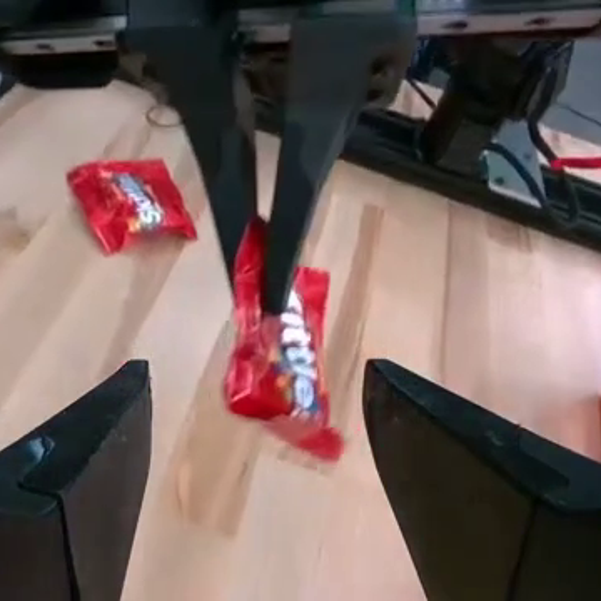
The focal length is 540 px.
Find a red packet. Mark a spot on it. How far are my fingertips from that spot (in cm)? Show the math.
Where the fingertips would meet: pixel (274, 388), depth: about 10.9 cm
Red packet: pixel (129, 197), depth: about 37.1 cm
Ahead = object depth - fingertip depth = 37.1 - 10.9 = 26.2 cm
Right of the fingertips: about -7.4 cm
Down from the fingertips: about -8.6 cm
Straight-line distance = sqrt(ahead^2 + right^2 + down^2) = sqrt(26.2^2 + (-7.4)^2 + (-8.6)^2) = 28.6 cm
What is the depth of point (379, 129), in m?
0.478
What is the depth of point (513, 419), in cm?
33.2
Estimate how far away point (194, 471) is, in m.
0.275
